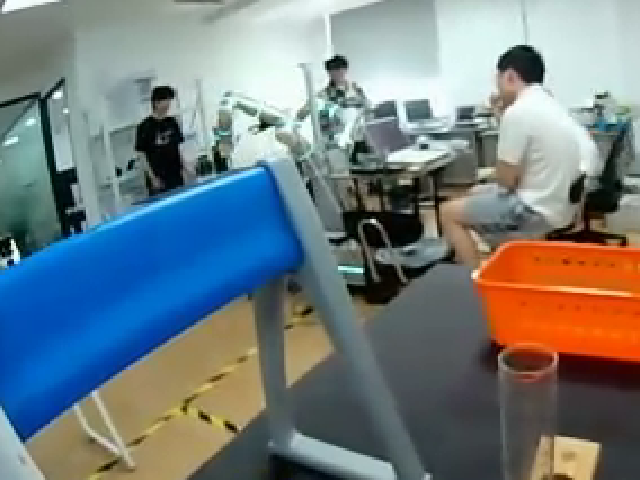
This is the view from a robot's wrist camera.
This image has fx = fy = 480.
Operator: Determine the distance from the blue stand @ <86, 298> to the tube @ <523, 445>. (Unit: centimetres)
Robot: about 20.2 centimetres
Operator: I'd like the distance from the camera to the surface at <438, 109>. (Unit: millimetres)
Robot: about 5638 millimetres
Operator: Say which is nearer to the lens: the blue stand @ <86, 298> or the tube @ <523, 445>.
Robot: the tube
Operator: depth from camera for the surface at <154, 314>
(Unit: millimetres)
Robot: about 234 millimetres
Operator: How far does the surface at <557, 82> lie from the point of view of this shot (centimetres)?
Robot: about 459.6 centimetres
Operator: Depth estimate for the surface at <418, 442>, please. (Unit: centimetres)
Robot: about 40.4 centimetres
